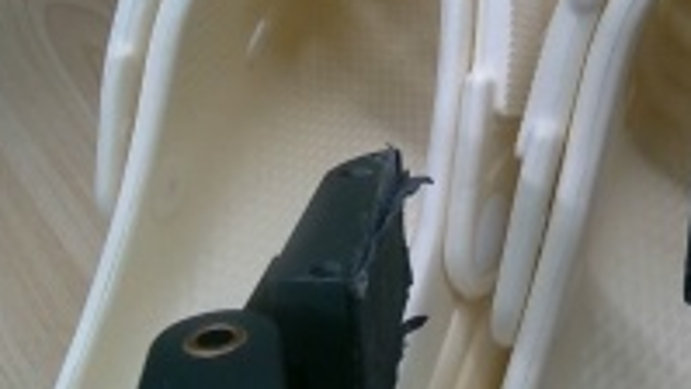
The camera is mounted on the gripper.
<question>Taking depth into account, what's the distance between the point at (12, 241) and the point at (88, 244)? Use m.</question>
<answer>Estimated: 0.030 m.</answer>
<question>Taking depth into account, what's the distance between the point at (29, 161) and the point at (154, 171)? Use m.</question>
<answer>Estimated: 0.131 m.</answer>
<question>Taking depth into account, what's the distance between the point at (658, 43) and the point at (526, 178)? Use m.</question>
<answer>Estimated: 0.098 m.</answer>
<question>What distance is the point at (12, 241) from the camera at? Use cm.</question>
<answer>The point at (12, 241) sits about 27.0 cm away.</answer>
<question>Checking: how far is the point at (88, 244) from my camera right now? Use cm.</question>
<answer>25.7 cm or so.</answer>
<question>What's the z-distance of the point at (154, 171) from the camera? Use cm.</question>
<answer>Depth: 17.4 cm.</answer>
